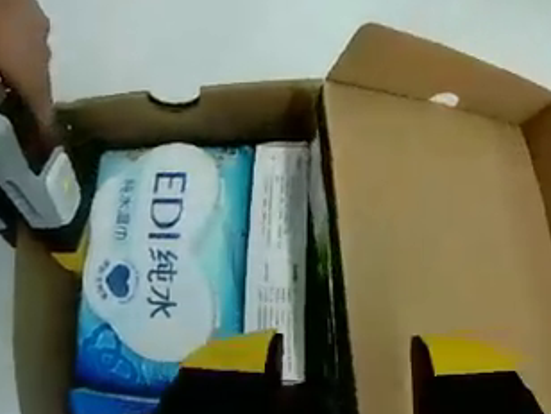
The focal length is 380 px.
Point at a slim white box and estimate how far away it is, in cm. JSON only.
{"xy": [278, 251], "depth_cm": 16.8}
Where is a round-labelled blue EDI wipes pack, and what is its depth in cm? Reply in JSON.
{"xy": [161, 260], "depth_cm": 16.3}
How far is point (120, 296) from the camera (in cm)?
15.3
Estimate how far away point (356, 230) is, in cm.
15.2
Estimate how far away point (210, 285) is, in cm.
16.2
